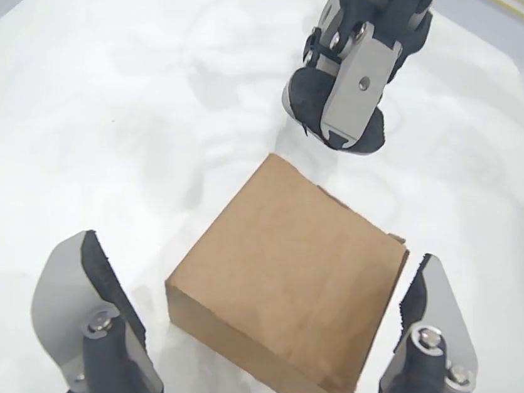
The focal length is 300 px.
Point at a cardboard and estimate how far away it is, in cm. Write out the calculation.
Position in the image: (287, 285)
Opposite edges: (209, 228), (372, 340)
Size in pixels = sqrt((372 - 209)**2 + (340 - 228)**2) = 198 px
Actual size ~ 7.7 cm
Depth = focal length * actual size / size in pixels = 300 * 7.7 / 198 = 11.7 cm
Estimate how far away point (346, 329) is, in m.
0.12
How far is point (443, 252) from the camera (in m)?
0.26
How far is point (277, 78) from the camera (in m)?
0.29
